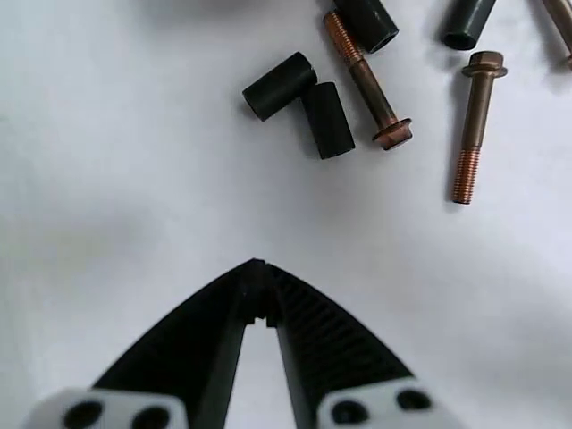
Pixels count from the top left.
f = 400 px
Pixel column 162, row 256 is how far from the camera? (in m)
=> 0.21
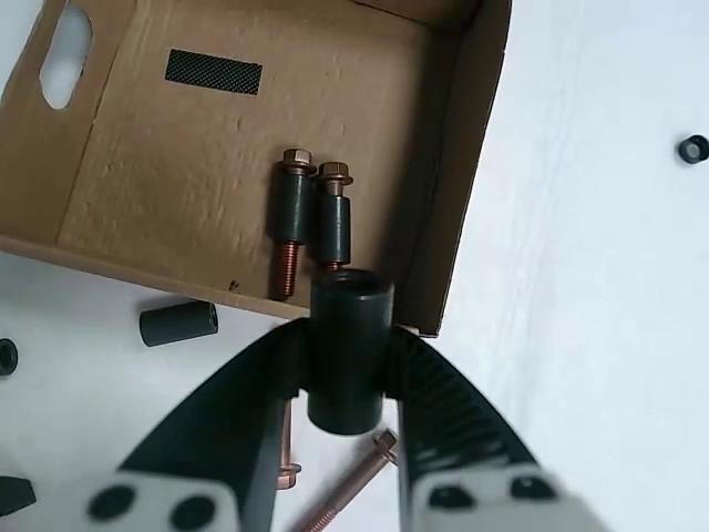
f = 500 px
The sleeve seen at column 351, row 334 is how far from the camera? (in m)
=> 0.12
